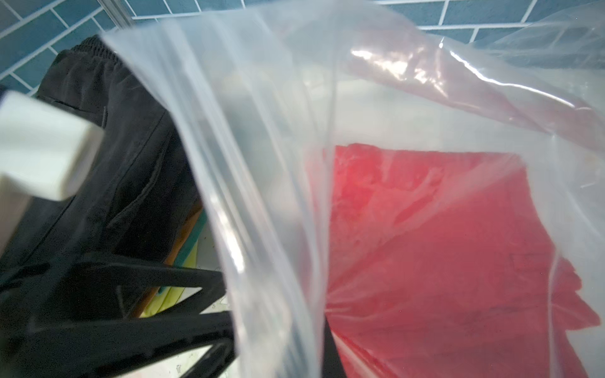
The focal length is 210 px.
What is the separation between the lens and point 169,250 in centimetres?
20.2

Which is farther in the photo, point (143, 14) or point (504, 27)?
point (143, 14)

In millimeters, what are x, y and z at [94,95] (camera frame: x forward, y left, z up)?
(234, 232, 103)

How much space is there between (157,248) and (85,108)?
173 millimetres

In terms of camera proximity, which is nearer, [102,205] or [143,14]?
[102,205]

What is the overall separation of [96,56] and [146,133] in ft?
0.46

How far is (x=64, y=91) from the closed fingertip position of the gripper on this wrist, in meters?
0.35

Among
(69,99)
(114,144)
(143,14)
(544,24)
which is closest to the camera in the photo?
(114,144)

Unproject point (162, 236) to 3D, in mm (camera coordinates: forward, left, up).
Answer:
(195, 131, -35)

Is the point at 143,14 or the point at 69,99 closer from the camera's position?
the point at 69,99

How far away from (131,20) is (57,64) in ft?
1.61

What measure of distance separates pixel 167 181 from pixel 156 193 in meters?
0.01

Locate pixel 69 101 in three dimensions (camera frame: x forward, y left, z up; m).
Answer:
(0.239, 0.266, 0.099)

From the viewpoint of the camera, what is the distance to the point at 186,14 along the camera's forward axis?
0.53 meters

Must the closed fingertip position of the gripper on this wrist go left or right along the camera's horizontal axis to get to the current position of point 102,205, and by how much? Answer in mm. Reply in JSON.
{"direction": "left", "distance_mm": 158}

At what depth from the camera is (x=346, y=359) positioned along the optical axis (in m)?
0.20

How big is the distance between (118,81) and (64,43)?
0.48m

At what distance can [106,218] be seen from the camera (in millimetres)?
162

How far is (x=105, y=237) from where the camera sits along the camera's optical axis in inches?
6.31

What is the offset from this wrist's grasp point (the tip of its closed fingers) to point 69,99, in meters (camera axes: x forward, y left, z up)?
(0.144, 0.267, 0.152)

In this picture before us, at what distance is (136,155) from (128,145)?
0.59 inches

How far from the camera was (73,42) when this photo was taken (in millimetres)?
497

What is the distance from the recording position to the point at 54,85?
0.25 meters

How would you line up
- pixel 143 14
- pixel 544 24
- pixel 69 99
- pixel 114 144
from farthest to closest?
1. pixel 143 14
2. pixel 544 24
3. pixel 69 99
4. pixel 114 144

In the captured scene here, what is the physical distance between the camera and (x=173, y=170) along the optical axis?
197 mm

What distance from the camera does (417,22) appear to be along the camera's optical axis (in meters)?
0.39
